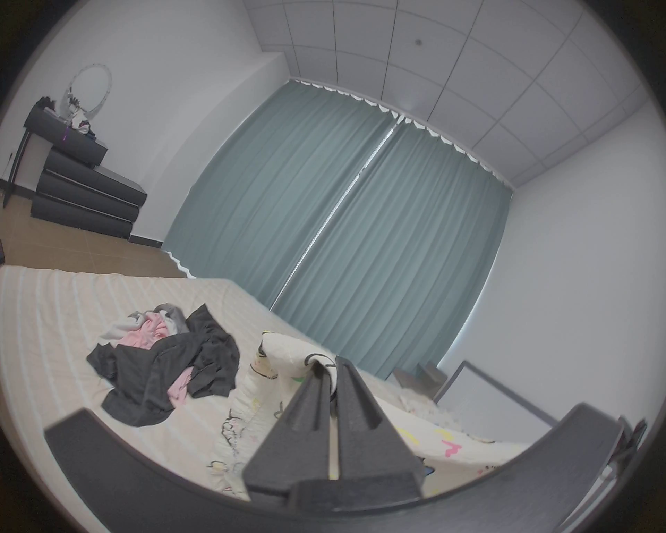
What's the camera depth reading for the point at [423, 216]? Answer: Roughly 1.56 m from the viewpoint.
How far is the point at [188, 242] from me, looking through this camera? Answer: 1.69 m or so.
Is it the point at [194, 304] or the point at [280, 219] that's farther from the camera? Answer: The more distant is the point at [280, 219].
What's the as-the-crow-flies distance from the point at [280, 219] to the point at [423, 216]? Answer: About 1.36 m, straight-line.
